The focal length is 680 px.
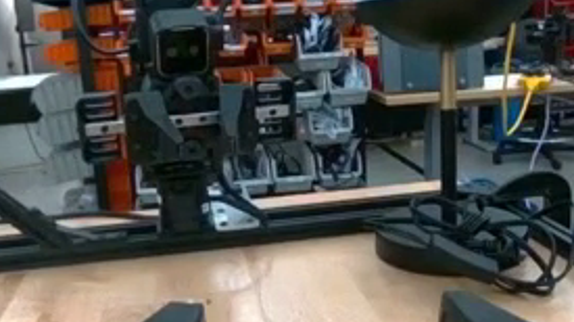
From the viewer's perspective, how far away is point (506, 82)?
7.323ft

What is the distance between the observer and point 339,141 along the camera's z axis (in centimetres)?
233.6

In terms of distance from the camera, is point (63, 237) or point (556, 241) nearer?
point (556, 241)

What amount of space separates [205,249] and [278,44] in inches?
63.32

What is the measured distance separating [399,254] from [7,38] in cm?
466.6

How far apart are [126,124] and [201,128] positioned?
0.212ft

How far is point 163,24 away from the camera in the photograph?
0.56 metres

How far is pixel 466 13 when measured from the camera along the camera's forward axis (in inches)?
23.36

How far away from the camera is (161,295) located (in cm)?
61.8

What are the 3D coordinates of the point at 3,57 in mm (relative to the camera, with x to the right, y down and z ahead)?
(-2022, -732, 4765)

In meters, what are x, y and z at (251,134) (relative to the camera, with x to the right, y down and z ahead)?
(-0.031, -0.021, 0.571)

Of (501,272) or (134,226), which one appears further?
(134,226)

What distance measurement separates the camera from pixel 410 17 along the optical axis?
605mm

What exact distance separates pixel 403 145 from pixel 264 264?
7.797ft

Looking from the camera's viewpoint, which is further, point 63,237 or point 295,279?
point 63,237

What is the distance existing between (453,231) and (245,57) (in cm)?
171.4

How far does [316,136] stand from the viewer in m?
2.31

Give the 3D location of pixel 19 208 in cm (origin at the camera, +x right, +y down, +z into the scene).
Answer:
(-29.9, 5.3, 74.0)

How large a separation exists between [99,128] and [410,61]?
188.7 cm

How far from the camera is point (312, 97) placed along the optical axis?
7.289ft

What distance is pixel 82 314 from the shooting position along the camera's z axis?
58.6 centimetres
